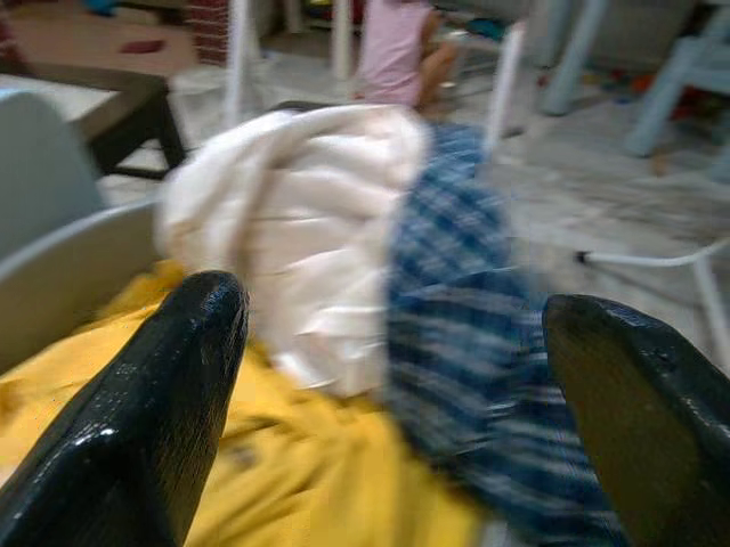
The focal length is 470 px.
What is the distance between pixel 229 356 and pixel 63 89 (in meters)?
0.990

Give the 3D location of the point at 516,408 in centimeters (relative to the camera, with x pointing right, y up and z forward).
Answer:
(5.7, -5.2, 17.8)

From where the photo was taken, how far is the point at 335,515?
0.593 ft

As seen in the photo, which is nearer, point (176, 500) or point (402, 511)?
point (176, 500)

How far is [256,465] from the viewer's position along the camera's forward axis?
18.8 centimetres

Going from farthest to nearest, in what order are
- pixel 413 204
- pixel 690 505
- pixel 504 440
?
pixel 413 204
pixel 504 440
pixel 690 505

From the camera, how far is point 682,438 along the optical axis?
0.062 meters

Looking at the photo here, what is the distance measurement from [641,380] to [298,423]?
0.566ft

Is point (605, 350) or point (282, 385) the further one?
point (282, 385)

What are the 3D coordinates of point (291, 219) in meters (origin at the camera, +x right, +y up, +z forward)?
(-0.043, 0.030, 0.261)

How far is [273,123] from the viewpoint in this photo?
10.57 inches

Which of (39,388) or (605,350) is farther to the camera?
(39,388)

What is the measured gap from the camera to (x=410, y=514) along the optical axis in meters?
0.197

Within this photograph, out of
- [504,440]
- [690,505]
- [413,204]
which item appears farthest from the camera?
[413,204]

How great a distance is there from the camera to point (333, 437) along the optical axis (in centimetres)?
21.2

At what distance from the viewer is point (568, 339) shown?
0.308 feet

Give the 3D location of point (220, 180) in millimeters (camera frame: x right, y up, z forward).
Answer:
(-86, 54, 272)

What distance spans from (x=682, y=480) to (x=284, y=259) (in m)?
0.220

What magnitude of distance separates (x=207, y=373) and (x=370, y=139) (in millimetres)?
202

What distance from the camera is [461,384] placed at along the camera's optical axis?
189mm

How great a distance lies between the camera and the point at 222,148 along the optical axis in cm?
27.7

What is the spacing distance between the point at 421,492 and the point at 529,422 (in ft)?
0.206

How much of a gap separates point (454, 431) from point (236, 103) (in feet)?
2.557
